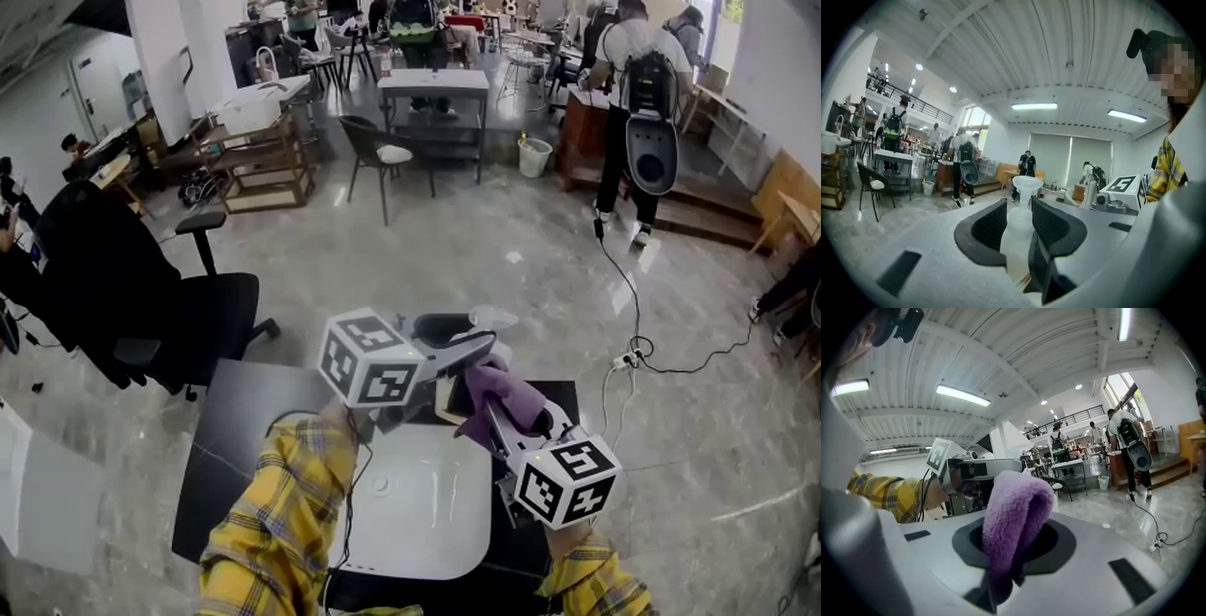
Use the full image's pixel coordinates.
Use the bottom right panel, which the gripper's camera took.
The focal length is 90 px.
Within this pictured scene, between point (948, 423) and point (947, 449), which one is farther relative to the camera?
point (948, 423)

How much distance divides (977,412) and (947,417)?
0.95 metres

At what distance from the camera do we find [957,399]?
1.78 metres

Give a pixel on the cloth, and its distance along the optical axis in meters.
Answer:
(1020,500), 0.072 meters

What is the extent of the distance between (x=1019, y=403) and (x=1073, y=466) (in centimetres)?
242.5

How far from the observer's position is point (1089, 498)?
4.908 ft

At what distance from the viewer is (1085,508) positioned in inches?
49.47

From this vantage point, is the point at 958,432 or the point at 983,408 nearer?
the point at 983,408

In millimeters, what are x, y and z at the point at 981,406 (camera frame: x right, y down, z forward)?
(-1018, -1679, 2381)

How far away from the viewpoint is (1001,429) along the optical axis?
126.81 inches

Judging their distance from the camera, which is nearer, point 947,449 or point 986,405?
point 947,449

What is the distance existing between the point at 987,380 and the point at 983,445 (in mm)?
3886

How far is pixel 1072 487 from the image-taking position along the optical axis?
202.8cm

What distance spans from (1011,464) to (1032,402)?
2937mm

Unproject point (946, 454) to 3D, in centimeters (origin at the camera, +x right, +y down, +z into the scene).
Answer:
(-12.3, -1.4, 13.8)

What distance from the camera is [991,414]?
9.641ft

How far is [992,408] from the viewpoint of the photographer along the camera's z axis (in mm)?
2657

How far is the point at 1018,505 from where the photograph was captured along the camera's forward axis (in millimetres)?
72
